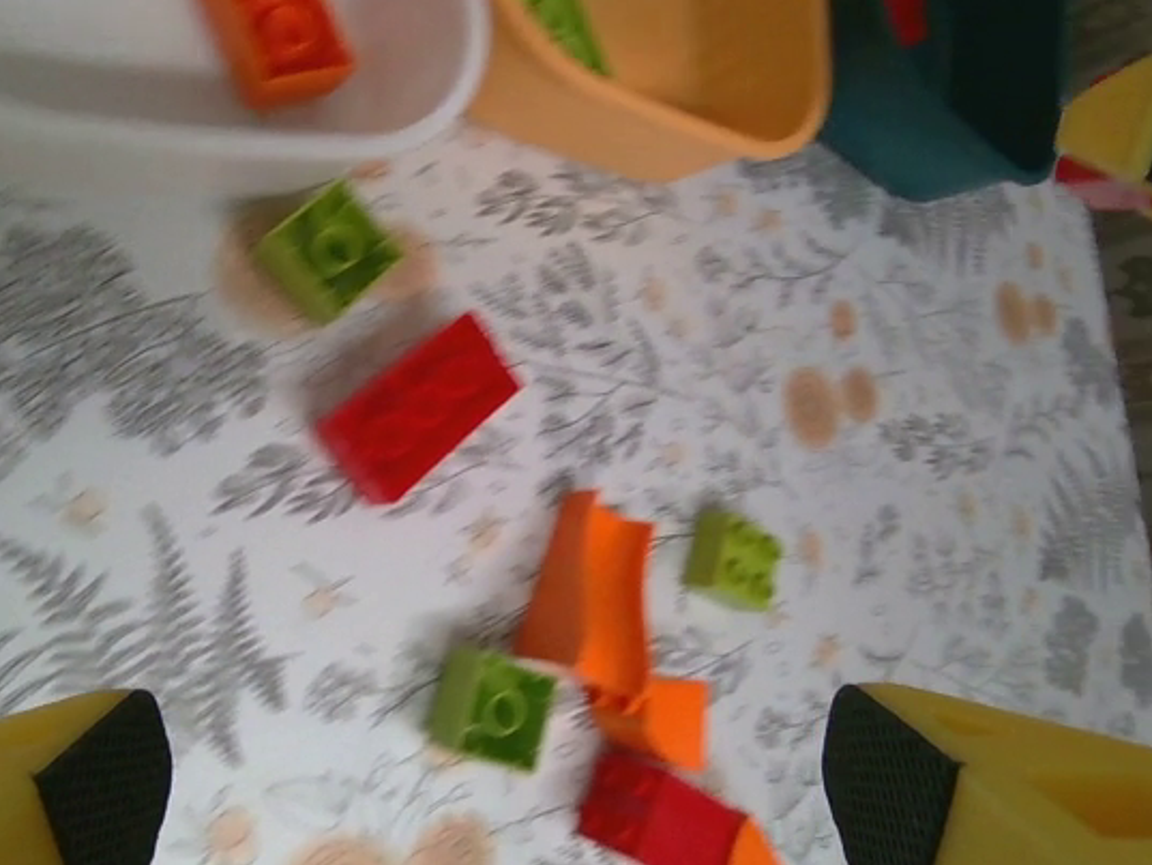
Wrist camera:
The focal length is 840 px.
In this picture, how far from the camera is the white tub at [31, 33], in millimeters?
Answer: about 233 millimeters
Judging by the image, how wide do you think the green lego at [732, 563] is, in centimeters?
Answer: about 3.4 centimeters
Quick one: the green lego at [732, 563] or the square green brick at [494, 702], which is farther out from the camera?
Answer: the green lego
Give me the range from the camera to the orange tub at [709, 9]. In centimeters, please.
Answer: about 37.1 centimeters
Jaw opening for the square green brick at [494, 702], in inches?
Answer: about 1.4 inches
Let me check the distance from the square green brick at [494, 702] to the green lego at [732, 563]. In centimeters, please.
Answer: about 11.8 centimeters
